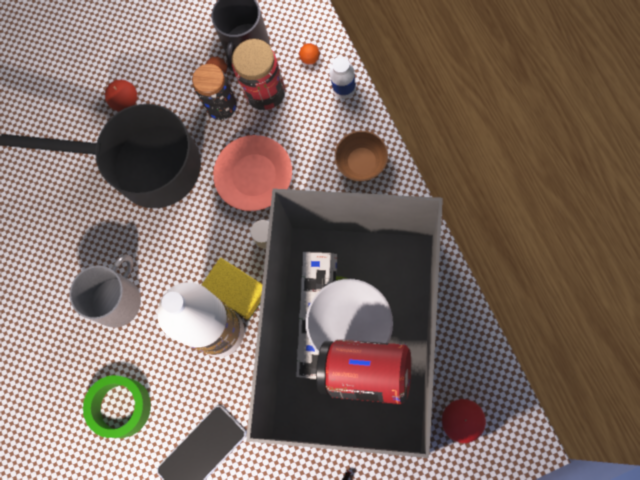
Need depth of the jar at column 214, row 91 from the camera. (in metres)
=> 1.39
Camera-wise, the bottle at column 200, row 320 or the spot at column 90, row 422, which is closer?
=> bottle at column 200, row 320
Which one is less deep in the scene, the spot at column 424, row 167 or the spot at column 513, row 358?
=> spot at column 513, row 358
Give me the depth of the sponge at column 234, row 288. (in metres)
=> 1.39
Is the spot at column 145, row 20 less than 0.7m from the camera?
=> No
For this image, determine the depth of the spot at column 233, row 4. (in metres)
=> 1.48
